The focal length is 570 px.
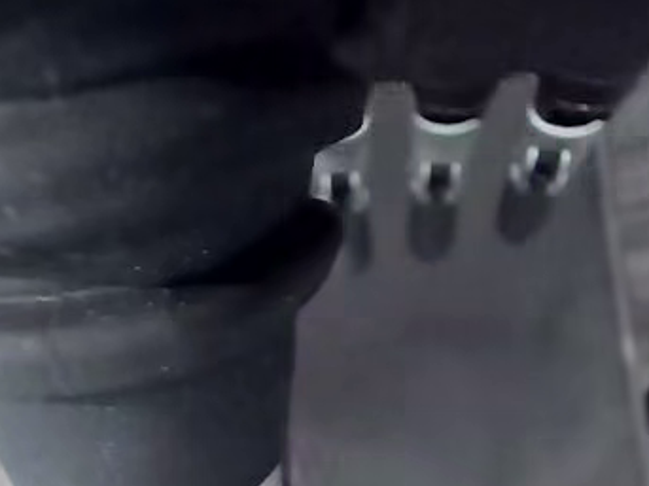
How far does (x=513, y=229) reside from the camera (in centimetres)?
19.2

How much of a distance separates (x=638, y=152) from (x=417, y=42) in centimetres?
70.2

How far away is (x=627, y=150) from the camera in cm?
68.7

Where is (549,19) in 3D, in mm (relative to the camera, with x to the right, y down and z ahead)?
(33, -32, 84)

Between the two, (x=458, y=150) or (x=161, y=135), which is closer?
(x=161, y=135)

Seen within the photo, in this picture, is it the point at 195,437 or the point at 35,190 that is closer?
the point at 35,190

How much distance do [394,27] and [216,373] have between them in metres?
0.048

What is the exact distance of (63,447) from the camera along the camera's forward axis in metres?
0.069

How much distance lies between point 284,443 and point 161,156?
50 millimetres

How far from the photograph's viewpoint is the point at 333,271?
213 mm

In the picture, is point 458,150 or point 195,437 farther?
point 458,150

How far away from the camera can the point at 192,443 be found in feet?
0.236

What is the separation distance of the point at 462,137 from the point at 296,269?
8.9cm

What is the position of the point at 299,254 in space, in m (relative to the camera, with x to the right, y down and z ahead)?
(-0.003, 0.002, 0.071)

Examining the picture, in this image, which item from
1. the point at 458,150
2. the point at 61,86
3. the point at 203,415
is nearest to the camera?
the point at 61,86

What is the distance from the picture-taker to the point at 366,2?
0.220 feet

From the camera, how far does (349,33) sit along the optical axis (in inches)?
2.59

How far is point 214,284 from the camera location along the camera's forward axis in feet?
0.212

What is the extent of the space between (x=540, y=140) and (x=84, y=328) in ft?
0.371

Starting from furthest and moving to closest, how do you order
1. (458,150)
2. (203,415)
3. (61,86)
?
1. (458,150)
2. (203,415)
3. (61,86)

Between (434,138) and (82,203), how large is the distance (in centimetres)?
10.7

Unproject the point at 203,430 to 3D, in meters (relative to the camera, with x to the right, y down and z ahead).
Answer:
(-0.015, 0.024, 0.072)

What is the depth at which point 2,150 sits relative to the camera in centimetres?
5.1
